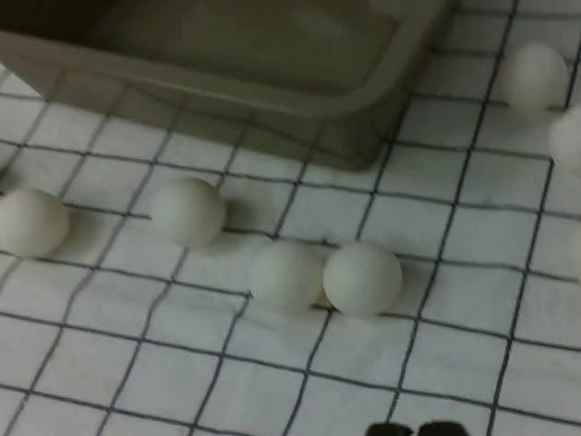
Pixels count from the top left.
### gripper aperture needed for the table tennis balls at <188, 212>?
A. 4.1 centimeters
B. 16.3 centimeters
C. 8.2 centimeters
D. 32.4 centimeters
A

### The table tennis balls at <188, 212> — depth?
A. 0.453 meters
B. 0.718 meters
A

